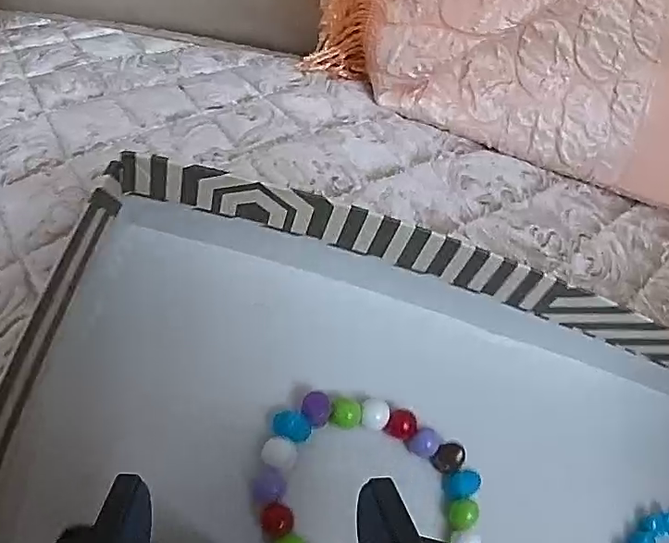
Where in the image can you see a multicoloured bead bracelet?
(462, 515)

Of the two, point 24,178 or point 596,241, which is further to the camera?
point 596,241

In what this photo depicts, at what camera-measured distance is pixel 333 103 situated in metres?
0.27

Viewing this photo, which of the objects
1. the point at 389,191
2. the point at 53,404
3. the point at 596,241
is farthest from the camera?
the point at 596,241

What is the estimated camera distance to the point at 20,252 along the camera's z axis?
17.9 cm

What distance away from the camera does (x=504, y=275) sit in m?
0.18

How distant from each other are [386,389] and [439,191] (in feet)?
0.34

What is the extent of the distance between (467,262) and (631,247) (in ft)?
0.48

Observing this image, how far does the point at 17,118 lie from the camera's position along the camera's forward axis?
0.21m

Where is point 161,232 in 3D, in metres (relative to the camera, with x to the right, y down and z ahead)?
(-0.057, -0.014, 0.185)

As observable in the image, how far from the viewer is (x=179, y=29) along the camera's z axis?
0.30m

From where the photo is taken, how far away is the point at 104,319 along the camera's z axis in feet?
0.54

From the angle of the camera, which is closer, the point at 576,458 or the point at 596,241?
the point at 576,458

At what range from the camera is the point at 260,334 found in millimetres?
177

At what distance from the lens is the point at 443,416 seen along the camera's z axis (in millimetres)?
178

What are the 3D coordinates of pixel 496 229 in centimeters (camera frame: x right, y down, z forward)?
(7.0, -1.9, 24.2)

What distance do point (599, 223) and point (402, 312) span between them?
5.71 inches

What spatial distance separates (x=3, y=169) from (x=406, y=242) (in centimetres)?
15.6
